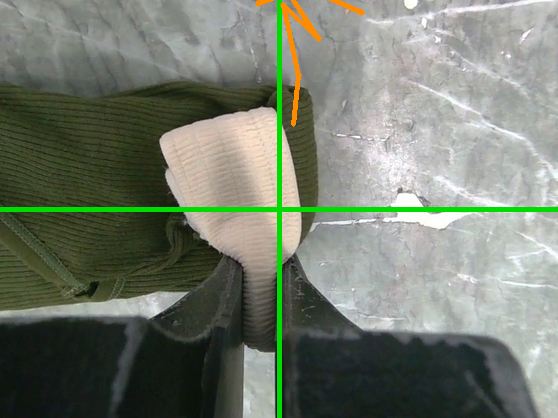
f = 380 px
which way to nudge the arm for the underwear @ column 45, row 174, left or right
Left
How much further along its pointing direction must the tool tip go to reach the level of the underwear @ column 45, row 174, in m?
0.009 m
